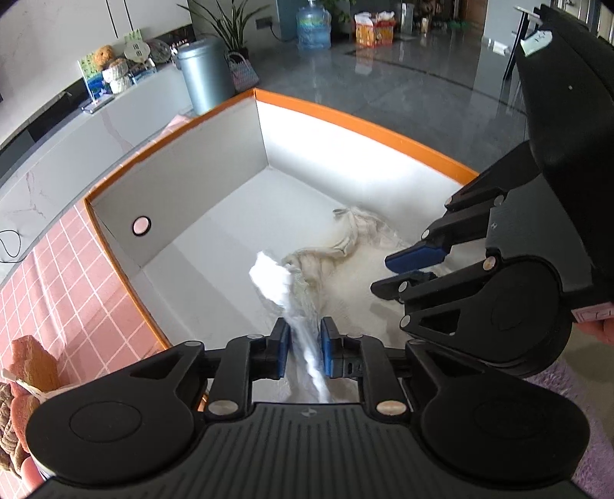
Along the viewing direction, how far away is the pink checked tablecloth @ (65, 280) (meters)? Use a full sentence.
The camera is separated from the pink checked tablecloth @ (65, 280) by 0.264m.
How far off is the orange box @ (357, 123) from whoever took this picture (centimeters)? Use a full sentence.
The estimated depth of the orange box @ (357, 123) from the camera is 23.2cm.
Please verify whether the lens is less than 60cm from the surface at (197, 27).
No.
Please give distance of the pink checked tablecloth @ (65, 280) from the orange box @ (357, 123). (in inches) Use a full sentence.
The vector from the pink checked tablecloth @ (65, 280) to the orange box @ (357, 123) has a length of 15.0in.
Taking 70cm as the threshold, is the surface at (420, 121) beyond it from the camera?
Yes.
